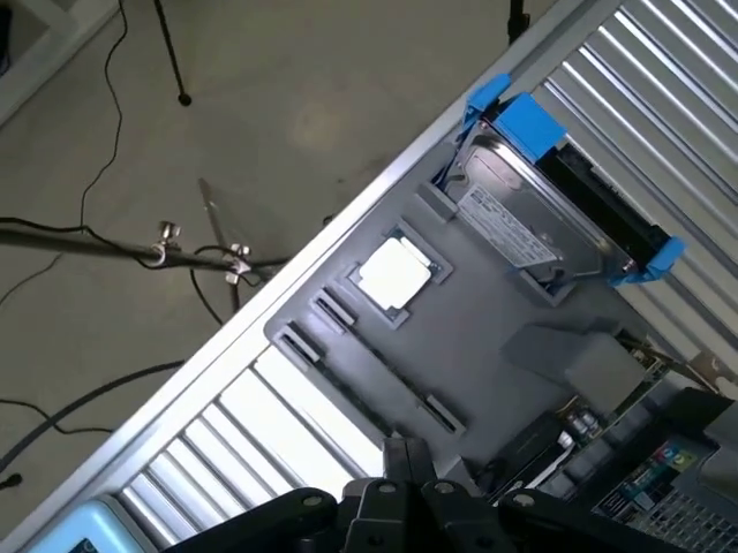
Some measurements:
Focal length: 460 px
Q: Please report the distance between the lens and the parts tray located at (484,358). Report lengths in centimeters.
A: About 34.4 centimeters
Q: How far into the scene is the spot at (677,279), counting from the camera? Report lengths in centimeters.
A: About 34.9 centimeters
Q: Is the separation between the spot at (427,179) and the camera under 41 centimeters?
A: Yes
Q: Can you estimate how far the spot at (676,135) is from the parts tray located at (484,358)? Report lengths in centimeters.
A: About 23.2 centimeters
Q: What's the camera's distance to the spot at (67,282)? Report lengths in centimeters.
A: About 125.6 centimeters
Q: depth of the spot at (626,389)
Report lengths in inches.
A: About 8.1 inches
